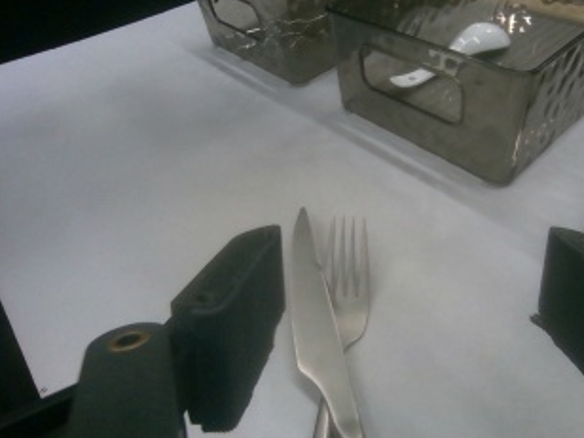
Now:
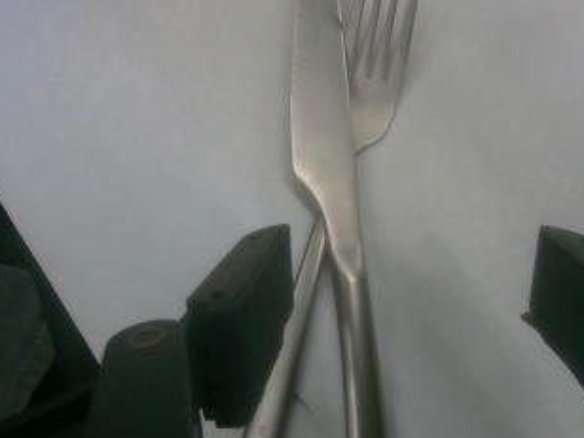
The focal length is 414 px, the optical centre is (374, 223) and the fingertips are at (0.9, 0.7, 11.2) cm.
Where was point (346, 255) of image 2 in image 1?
[346, 426]
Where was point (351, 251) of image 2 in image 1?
[351, 423]
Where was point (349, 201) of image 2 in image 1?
[344, 384]
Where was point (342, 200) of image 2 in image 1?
[338, 383]
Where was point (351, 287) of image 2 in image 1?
out of view
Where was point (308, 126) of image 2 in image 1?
[306, 336]
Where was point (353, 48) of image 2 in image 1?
[331, 279]
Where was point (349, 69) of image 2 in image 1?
[330, 293]
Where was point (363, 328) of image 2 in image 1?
out of view
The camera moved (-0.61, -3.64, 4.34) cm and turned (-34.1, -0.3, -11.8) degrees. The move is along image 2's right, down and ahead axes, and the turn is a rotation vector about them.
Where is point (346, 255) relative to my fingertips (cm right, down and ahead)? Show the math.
Match in image 1: (346, 426)
Lens distortion: small
Without the rotation = (346, 426) rotated by (34.1, 0.3, 11.8) degrees = (338, 158)
Shift in y = 158 - 255 = -97 px
Pixels from centre = 158 - 223 = -65 px
Depth = (focal length * move down - pixels from centre * move ahead) / shift = (414 * (-3.64) - (-65) * 4.34) / (-97) = (-1506.96 - (-282.1)) / (-97) = -1224.86 / (-97) = 12.6 cm
Right of the camera = (x - centre x) * depth / focal length = (346 - 374) * 12.6 / 414 = -0.9 cm
Down from the camera = (y - centre y) * depth / focal length = (255 - 223) * 12.6 / 414 = 1.0 cm
Offset = (right, down, depth) - fingertips = (-0.9, 1.0, 12.6) - (0.9, 0.7, 11.2) = (-1.8, 0.3, 1.4) cm
Between the fingers? maybe
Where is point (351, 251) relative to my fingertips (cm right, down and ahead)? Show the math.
Match in image 1: (351, 423)
Lens distortion: small
Without the rotation = (351, 423) rotated by (34.1, 0.3, 11.8) degrees = (343, 156)
Shift in y = 156 - 251 = -95 px
Pixels from centre = 156 - 223 = -67 px
Depth = (focal length * move down - pixels from centre * move ahead) / shift = (414 * (-3.64) - (-67) * 4.34) / (-95) = (-1506.96 - (-290.78)) / (-95) = -1216.18 / (-95) = 12.8 cm
Right of the camera = (x - centre x) * depth / focal length = (351 - 374) * 12.8 / 414 = -0.7 cm
Down from the camera = (y - centre y) * depth / focal length = (251 - 223) * 12.8 / 414 = 0.9 cm
Offset = (right, down, depth) - fingertips = (-0.7, 0.9, 12.8) - (0.9, 0.7, 11.2) = (-1.6, 0.2, 1.6) cm
Between the fingers? maybe
